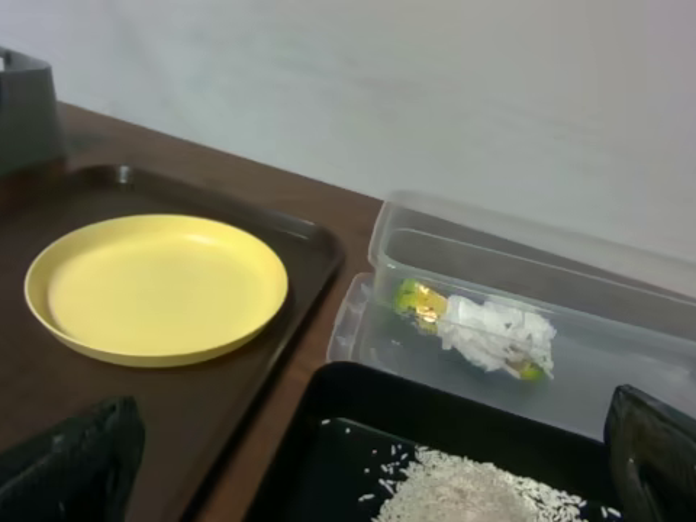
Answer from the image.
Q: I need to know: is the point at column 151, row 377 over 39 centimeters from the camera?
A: Nope.
